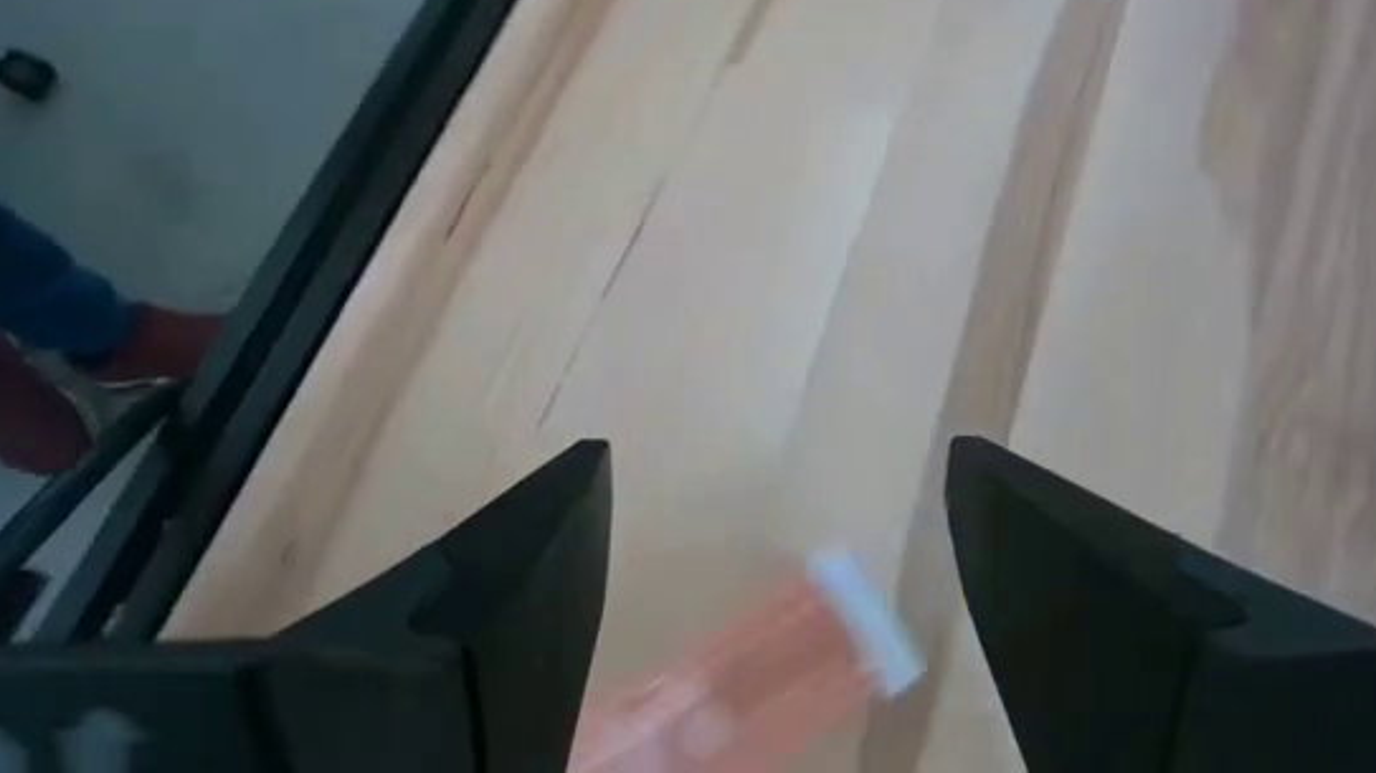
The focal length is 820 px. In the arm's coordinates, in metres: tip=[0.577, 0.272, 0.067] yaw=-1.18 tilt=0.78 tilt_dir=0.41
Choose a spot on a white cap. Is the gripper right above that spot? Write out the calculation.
White cap: pixel (862, 624)
Where the gripper would land: (758, 534)
Offset right in the image ≈ 0.020 m
Offset up in the image ≈ -0.017 m
Image right, in the arm's axes = (cos(yaw), sin(yaw)) = (cos(-1.18), sin(-1.18)) = (0.381, -0.925)
Image up, in the arm's axes = (-sin(yaw), cos(yaw)) = (0.925, 0.381)
Move = offset right × image right + offset up × image up = 0.020 × (0.381, -0.925) + (-0.017) × (0.925, 0.381) = (-0.008, -0.025) m
Goal = tip + move = (0.577, 0.272) + (-0.008, -0.025) = (0.569, 0.247) m
Distance to move = √((-0.008)² + (-0.025)²) = 0.026 m
Lined up (within 0.02 m)? 0.026 ≥ 0.02, so no
